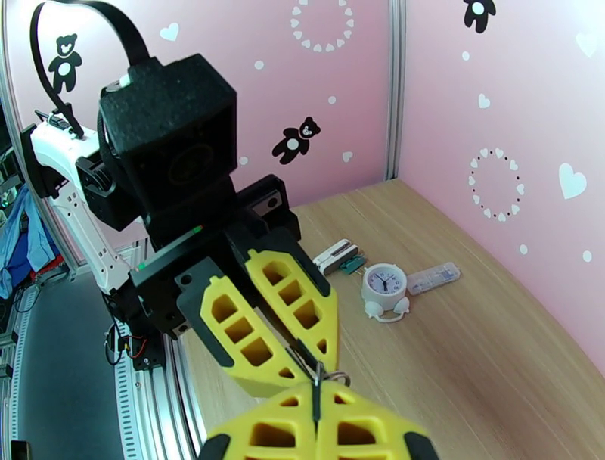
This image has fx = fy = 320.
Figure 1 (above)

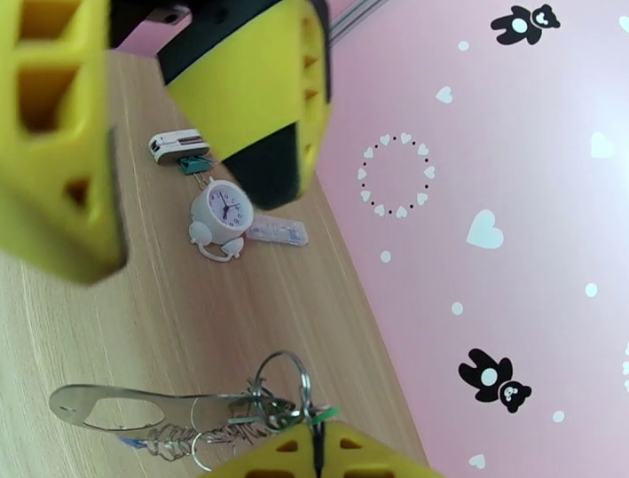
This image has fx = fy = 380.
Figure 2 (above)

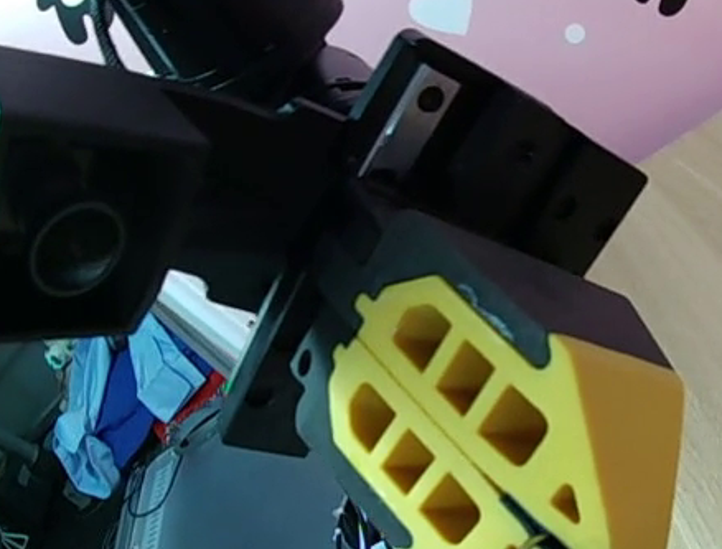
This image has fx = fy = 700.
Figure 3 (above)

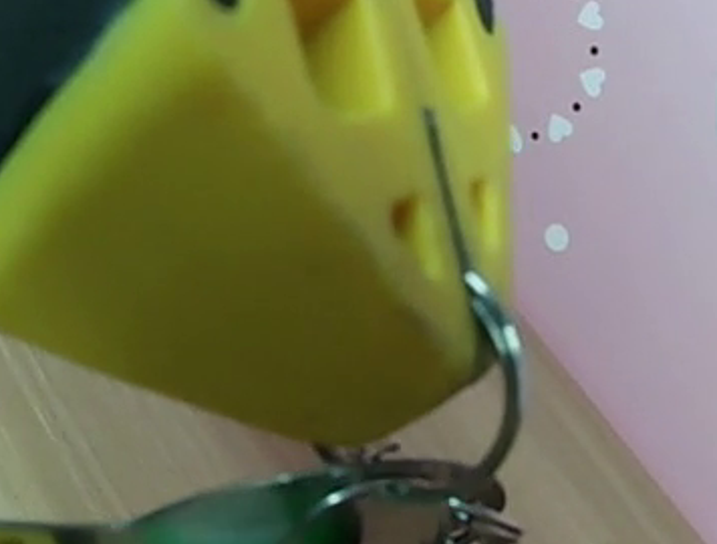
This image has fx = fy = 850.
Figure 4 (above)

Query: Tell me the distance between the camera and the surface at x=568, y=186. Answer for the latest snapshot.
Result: About 0.690 m.
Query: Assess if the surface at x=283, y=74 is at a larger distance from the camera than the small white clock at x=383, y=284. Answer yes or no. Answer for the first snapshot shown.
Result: Yes.
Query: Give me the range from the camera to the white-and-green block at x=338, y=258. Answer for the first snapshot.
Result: About 0.664 m.
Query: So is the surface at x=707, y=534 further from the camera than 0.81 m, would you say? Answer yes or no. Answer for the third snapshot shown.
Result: No.
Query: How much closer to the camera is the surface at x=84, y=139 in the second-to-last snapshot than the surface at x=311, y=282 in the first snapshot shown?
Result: 0.045 m.
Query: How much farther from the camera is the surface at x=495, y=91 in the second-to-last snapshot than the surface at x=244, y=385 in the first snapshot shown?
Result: 0.028 m.
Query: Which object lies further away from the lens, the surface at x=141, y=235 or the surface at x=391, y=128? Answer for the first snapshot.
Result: The surface at x=391, y=128.
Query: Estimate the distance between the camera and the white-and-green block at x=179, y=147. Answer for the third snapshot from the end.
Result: About 0.525 m.
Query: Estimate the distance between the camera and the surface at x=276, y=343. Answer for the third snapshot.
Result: About 0.160 m.
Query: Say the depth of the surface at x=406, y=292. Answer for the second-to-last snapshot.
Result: About 0.128 m.
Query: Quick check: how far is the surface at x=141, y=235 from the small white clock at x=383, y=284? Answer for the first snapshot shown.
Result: About 0.642 m.
